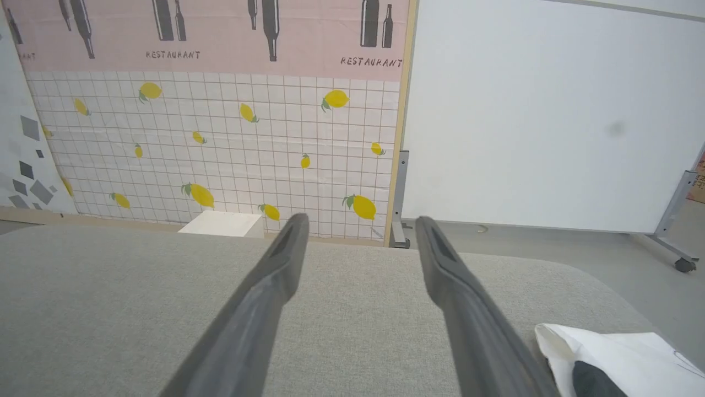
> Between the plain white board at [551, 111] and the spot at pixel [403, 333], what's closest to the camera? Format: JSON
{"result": "spot at pixel [403, 333]"}
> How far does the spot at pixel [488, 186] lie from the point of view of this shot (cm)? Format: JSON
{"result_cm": 105.8}
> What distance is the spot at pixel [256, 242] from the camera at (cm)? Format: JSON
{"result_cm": 46.0}
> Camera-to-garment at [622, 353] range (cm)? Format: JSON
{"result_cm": 24.3}
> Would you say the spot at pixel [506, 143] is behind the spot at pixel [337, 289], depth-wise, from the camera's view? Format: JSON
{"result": true}
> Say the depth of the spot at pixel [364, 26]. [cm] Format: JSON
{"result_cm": 73.9}
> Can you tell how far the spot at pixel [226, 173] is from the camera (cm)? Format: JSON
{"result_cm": 94.8}
